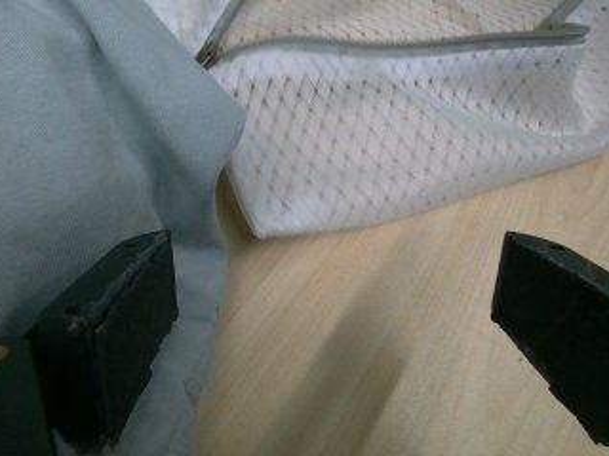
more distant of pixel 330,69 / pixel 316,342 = Pixel 330,69.
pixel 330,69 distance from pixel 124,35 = 72 millimeters.
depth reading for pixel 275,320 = 126 millimeters.
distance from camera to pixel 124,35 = 96 millimeters.
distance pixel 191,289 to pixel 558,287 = 80 millimeters.
